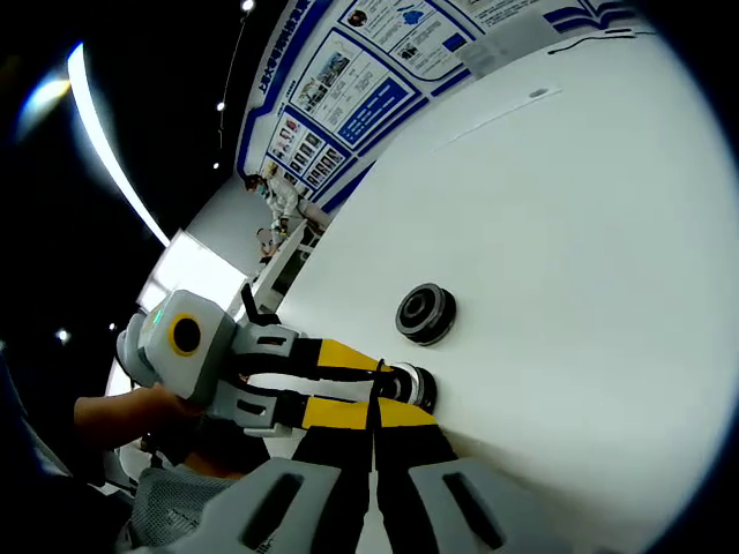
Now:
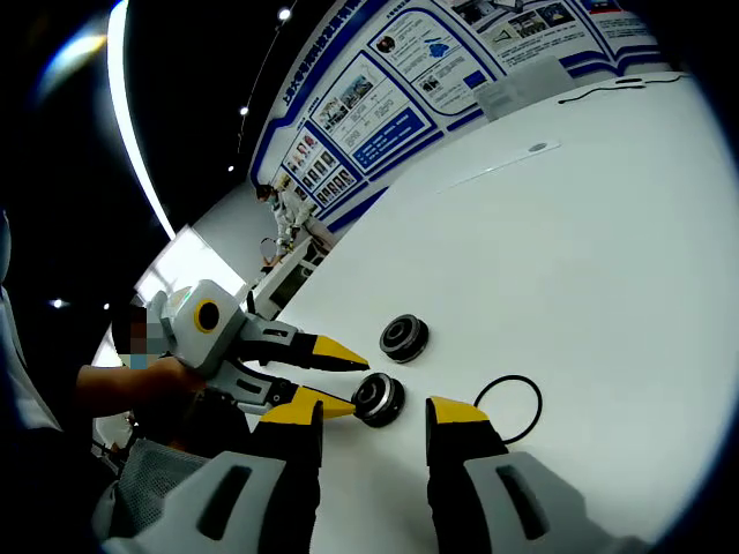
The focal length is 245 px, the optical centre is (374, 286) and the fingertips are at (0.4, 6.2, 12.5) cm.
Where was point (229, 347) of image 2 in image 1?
[222, 365]
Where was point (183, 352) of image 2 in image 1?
[167, 382]
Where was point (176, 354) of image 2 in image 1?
[162, 384]
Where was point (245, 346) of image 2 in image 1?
[239, 360]
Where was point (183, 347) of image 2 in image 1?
[166, 377]
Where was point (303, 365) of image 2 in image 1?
[310, 376]
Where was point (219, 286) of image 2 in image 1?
[197, 295]
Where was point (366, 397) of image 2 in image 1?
[390, 396]
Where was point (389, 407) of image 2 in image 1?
[421, 404]
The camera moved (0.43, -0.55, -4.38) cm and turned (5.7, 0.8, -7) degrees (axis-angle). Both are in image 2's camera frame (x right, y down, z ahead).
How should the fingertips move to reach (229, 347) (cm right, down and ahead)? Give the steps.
In image 1: (222, 365)
Lens distortion: too large to triangulate
Estimated depth ≈ 19.2 cm
Right of the camera ≈ -13.3 cm
Down from the camera ≈ 5.7 cm
From the fingertips = (right, down, depth) − fingertips = (-13.3, 5.7, 19.2) − (0.4, 6.2, 12.5) = (-13.7, -0.5, 6.7) cm
Would closing now pinch that exact spot? no
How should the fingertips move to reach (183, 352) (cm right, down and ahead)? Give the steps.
In image 1: (167, 382)
Lens distortion: too large to triangulate
Estimated depth ≈ 14.4 cm
Right of the camera ≈ -15.0 cm
Down from the camera ≈ 5.2 cm
From the fingertips = (right, down, depth) − fingertips = (-15.0, 5.2, 14.4) − (0.4, 6.2, 12.5) = (-15.4, -1.0, 1.9) cm
Would closing now pinch that exact spot? no
